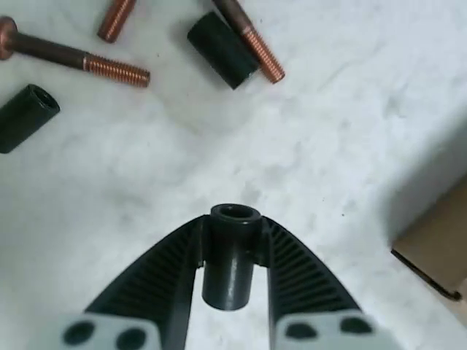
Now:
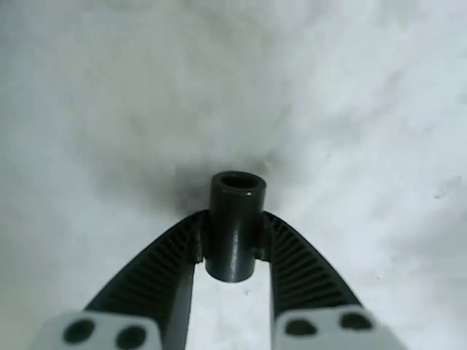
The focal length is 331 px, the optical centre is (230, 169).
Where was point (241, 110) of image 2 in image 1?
[210, 159]
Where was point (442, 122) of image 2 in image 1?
[337, 152]
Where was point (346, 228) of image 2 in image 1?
[290, 227]
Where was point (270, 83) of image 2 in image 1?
[226, 141]
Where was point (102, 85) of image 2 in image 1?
[123, 154]
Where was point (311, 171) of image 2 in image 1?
[260, 192]
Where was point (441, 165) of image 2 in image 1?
[343, 178]
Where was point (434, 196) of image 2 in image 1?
[343, 199]
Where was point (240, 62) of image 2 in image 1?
[206, 131]
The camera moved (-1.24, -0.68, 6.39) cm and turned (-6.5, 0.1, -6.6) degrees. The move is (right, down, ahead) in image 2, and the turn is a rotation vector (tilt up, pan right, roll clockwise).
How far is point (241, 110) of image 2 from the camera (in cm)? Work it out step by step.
In image 1: (210, 159)
Lens distortion: small
With the camera's turn undone = (210, 159) rotated by (6.5, -0.1, 6.6) degrees = (213, 119)
Shift in x = 213 − 241 = -28 px
Pixels from centre = 213 − 230 = -17 px
Depth = (focal length × move right − pixels from centre × move ahead) ÷ shift = (331 × (-1.24) − (-17) × 6.39) ÷ (-28) = (-410.44 − (-108.63)) ÷ (-28) = -301.81 ÷ (-28) = 10.8 cm
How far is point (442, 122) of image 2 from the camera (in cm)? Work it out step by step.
In image 1: (337, 152)
Lens distortion: small
With the camera's turn undone = (337, 152) rotated by (6.5, -0.1, 6.6) degrees = (341, 127)
Shift in x = 341 − 442 = -101 px
Pixels from centre = 341 − 230 = 111 px
Depth = (focal length × move right − pixels from centre × move ahead) ÷ shift = (331 × (-1.24) − 111 × 6.39) ÷ (-101) = (-410.44 − 709.29) ÷ (-101) = -1119.73 ÷ (-101) = 11.1 cm
